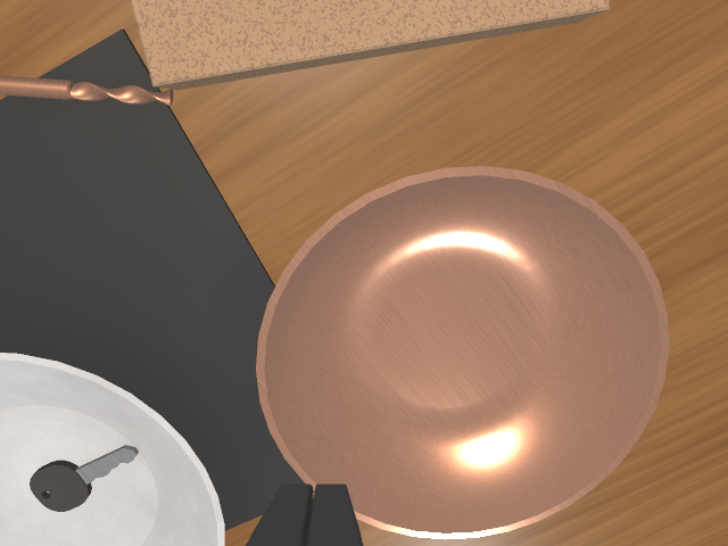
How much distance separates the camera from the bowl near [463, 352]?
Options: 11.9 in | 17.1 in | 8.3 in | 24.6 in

8.3 in

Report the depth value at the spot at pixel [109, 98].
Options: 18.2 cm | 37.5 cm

18.2 cm

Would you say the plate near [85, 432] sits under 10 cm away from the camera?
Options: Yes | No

No

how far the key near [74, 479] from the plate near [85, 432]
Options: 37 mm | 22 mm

22 mm

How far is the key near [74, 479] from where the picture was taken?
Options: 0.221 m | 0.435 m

0.221 m

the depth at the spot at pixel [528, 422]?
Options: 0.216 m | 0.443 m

0.216 m

